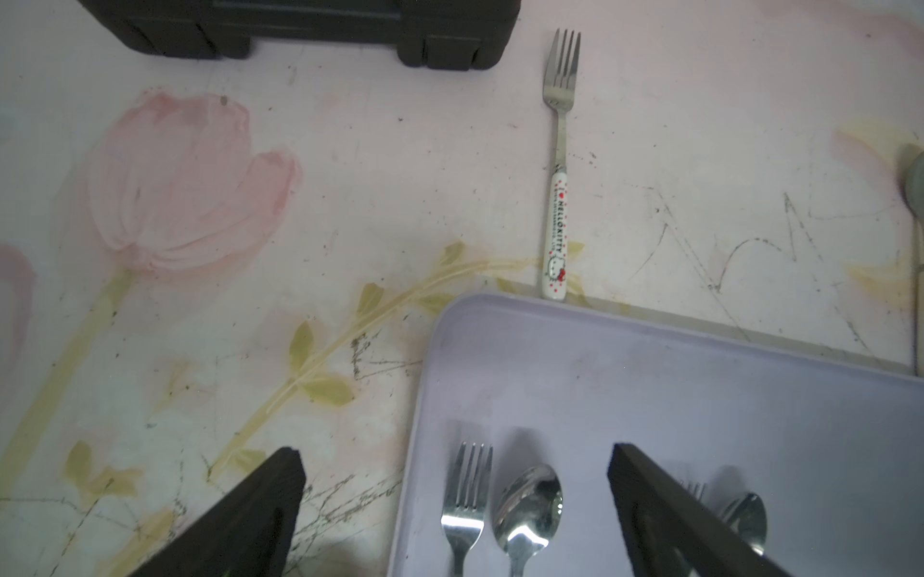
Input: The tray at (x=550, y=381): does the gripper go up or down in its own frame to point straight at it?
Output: down
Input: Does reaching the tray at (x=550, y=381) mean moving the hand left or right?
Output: right
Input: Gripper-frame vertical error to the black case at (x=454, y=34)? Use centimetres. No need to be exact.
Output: up 12 centimetres
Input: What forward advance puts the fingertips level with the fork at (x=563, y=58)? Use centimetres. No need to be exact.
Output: roughly 22 centimetres
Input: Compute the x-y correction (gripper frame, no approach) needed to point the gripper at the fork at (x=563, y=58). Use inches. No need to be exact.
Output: right 3 inches, up 5 inches
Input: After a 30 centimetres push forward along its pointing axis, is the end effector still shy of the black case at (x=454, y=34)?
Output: no
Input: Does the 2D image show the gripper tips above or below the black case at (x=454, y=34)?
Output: below
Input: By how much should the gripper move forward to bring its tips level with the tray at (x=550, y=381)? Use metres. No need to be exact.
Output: roughly 0.09 metres
